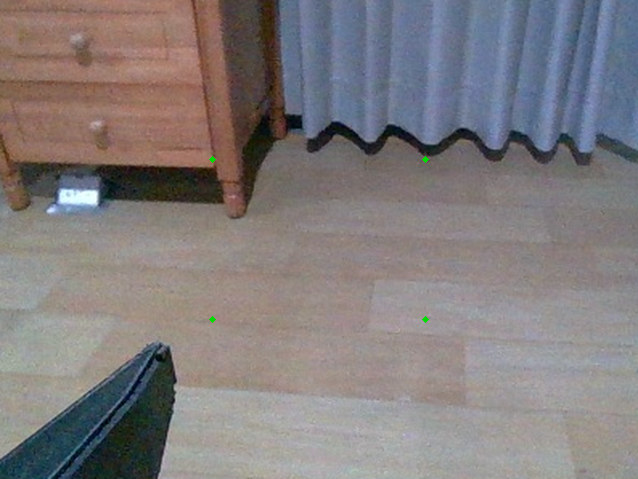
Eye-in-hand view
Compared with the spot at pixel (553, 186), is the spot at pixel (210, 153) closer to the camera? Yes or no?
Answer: Yes
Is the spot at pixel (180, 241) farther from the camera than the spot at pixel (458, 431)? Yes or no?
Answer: Yes
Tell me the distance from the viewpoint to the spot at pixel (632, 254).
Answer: 105 centimetres
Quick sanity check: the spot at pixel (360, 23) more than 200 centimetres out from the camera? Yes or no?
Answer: No
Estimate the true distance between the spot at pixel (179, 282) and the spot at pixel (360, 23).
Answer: 58 centimetres
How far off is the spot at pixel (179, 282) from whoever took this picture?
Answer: 107 centimetres
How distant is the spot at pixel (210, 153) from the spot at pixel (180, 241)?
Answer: 19 centimetres
